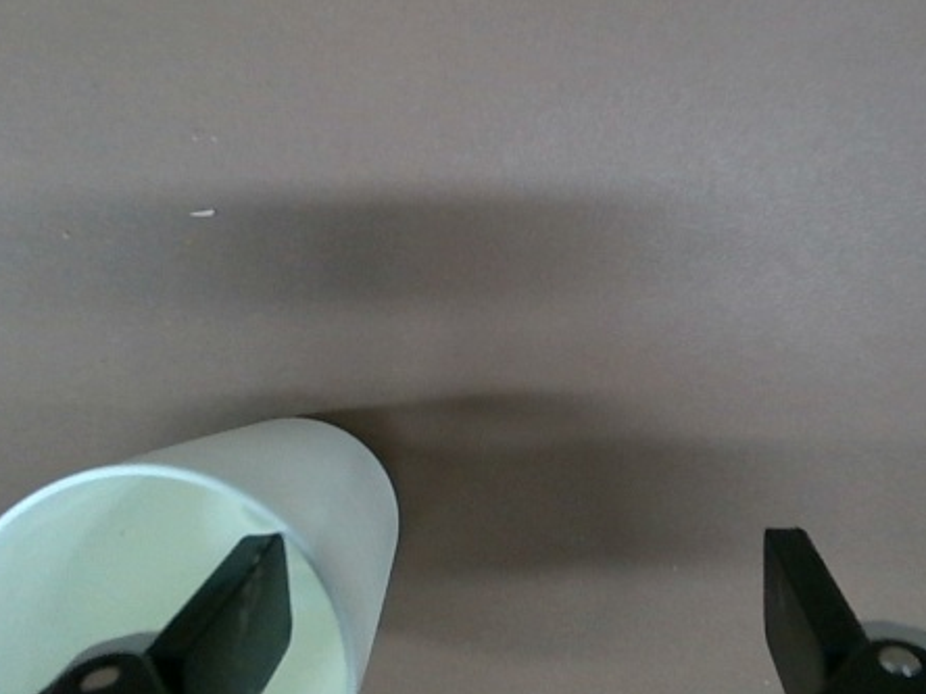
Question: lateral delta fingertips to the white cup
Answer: left by 9.7 cm

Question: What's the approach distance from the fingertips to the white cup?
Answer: 1.7 cm

